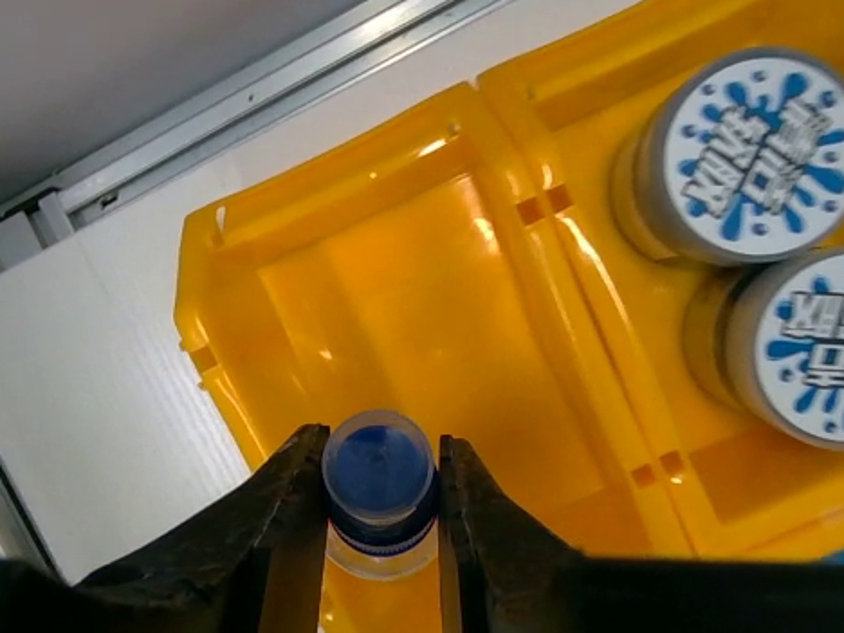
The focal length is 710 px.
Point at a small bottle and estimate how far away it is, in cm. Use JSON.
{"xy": [747, 165], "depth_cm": 21.1}
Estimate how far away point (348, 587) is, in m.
0.239
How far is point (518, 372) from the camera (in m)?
0.291
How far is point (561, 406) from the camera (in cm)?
29.1
